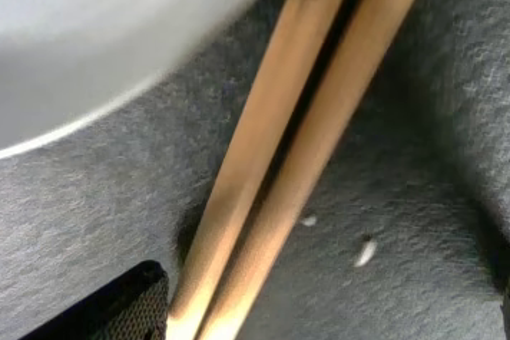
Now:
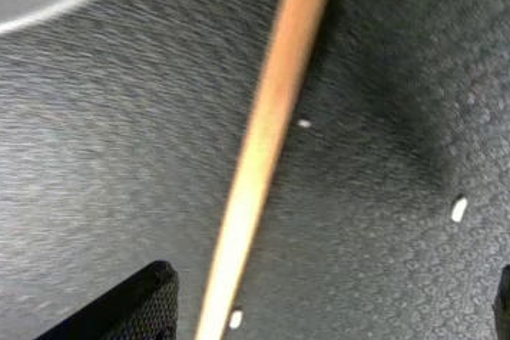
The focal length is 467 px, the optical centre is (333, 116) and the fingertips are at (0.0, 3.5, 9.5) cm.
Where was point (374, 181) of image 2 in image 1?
[402, 259]
